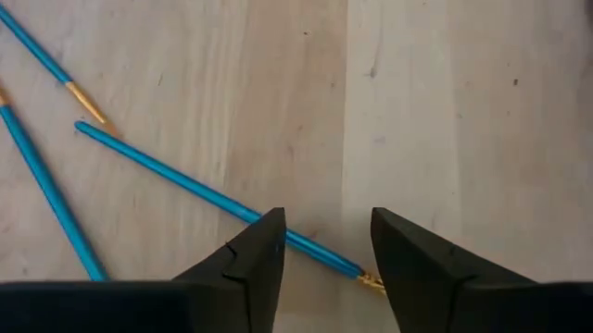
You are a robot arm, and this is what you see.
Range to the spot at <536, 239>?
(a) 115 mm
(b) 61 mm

a

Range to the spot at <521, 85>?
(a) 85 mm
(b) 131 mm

b

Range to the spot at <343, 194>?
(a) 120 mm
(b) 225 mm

a

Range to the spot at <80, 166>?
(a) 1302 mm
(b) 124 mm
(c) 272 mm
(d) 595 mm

b

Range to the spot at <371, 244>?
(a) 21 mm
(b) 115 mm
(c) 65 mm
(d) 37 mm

b

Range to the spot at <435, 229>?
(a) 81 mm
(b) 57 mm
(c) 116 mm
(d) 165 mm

c

